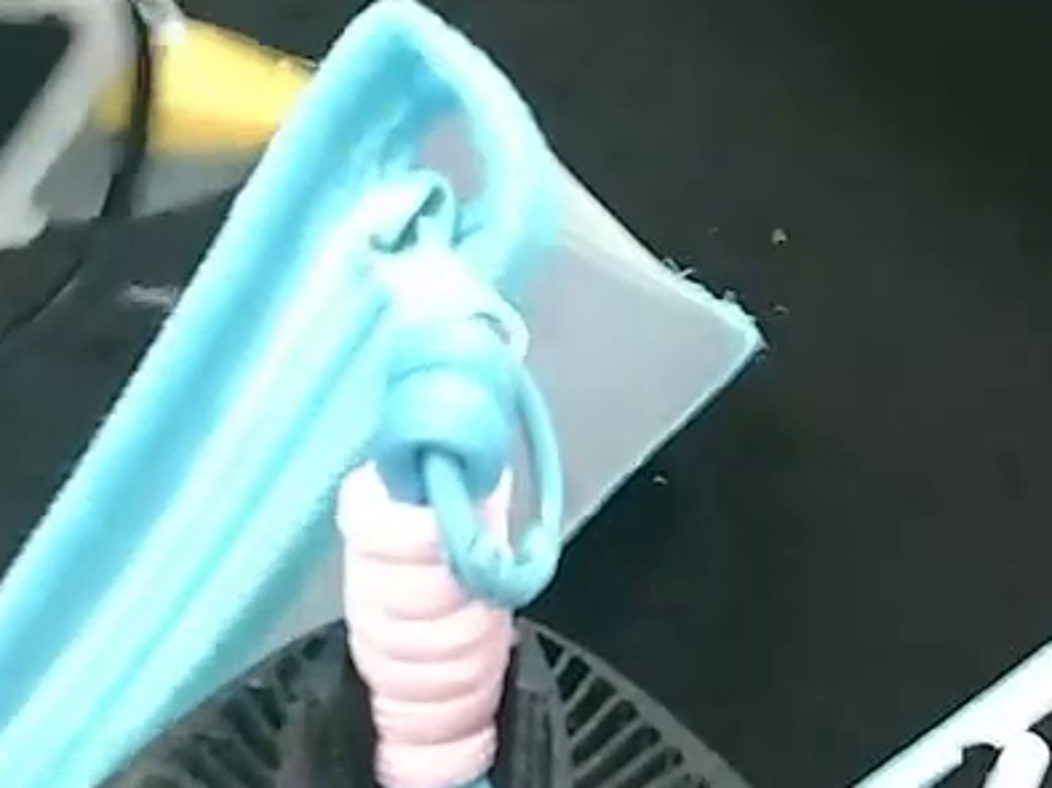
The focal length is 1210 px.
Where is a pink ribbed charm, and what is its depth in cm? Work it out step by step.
Pixel: (428, 647)
Endpoints: (349, 633), (511, 620)
Apparent size = sqrt((511 - 349)^2 + (633 - 620)^2) = 163 px
True size: about 1.6 cm
Depth = focal length * true size / apparent size = 1210 * 1.6 / 163 = 11.9 cm
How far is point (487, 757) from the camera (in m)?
0.126
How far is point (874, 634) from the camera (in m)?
0.350
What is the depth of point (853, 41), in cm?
38.4
